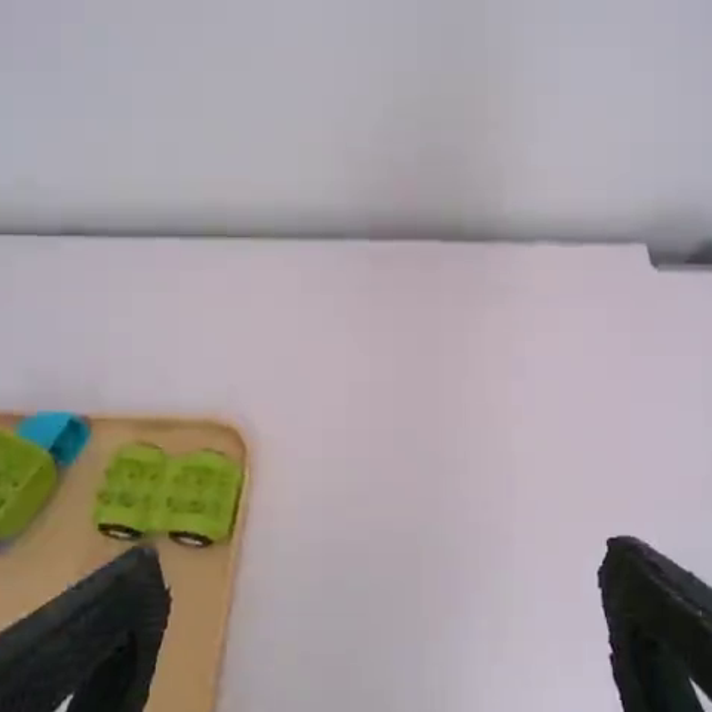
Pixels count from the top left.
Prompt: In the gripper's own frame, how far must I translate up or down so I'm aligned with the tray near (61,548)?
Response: The up/down move of the end effector in its own frame that lines it up with the tray near (61,548) is 0.213 metres down.

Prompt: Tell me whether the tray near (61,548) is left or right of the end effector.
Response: To line up with the tray near (61,548), the gripper must shift left.

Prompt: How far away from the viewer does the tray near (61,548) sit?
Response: The distance between the camera and the tray near (61,548) comes out to 0.390 metres.

